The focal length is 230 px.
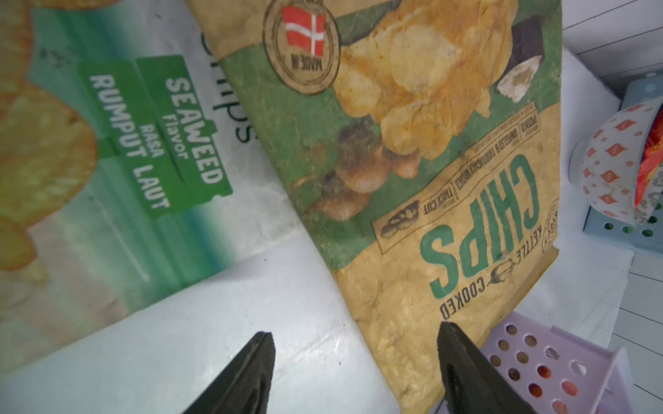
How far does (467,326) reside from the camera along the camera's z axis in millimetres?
161

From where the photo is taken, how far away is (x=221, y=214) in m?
0.098

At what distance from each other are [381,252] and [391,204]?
2.3 centimetres

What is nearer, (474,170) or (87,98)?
(87,98)

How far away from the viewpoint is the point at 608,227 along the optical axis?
294 millimetres

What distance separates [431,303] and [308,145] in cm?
11.2

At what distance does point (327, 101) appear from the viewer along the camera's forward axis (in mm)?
93

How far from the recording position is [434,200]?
127mm

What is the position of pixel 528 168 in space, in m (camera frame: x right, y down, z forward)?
(0.132, -0.025, 0.162)

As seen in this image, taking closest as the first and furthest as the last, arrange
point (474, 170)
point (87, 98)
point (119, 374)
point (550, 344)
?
point (87, 98)
point (119, 374)
point (474, 170)
point (550, 344)

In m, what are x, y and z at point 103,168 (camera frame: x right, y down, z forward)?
(-0.079, -0.012, 0.077)

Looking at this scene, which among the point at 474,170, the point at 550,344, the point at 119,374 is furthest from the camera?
the point at 550,344

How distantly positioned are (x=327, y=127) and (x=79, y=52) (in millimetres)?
79

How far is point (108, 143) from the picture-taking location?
0.251 feet

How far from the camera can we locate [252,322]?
11.6 cm

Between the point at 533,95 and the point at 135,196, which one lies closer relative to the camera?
the point at 135,196

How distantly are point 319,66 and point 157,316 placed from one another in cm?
11.5

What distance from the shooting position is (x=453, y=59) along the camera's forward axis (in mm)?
115

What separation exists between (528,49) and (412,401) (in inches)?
8.68

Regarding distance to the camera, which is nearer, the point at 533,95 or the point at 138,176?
the point at 138,176

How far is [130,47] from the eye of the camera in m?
0.076

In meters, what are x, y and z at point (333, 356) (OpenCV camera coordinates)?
(-0.004, 0.087, 0.145)

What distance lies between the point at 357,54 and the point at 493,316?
191mm
